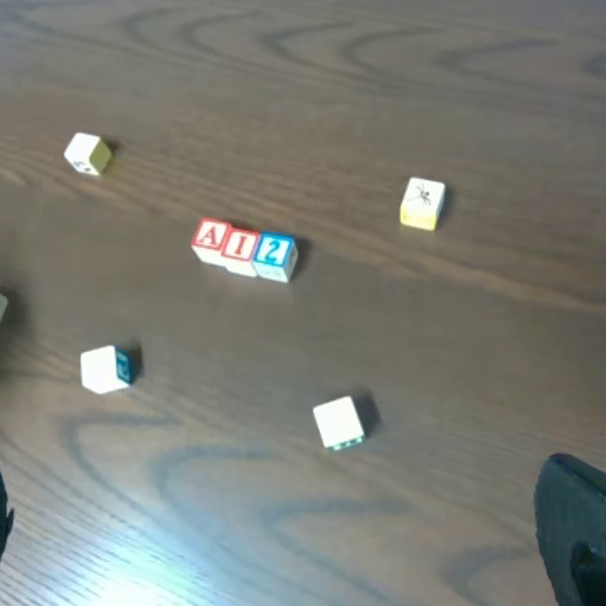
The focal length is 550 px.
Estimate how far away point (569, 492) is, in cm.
8.3
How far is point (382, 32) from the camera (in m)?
0.585
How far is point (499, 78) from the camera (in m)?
0.529
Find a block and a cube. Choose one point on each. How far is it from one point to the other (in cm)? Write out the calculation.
Block: at (423, 199), depth ≈ 46.0 cm
Cube: at (276, 249), depth ≈ 47.0 cm
Difference in the image plane ≈ 13.0 cm
Depth difference = 47.0 - 46.0 = 1.0 cm
Total distance = √(difference in the image plane² + depth difference²) = √(13.0² + 1.0²) = 13.0 cm
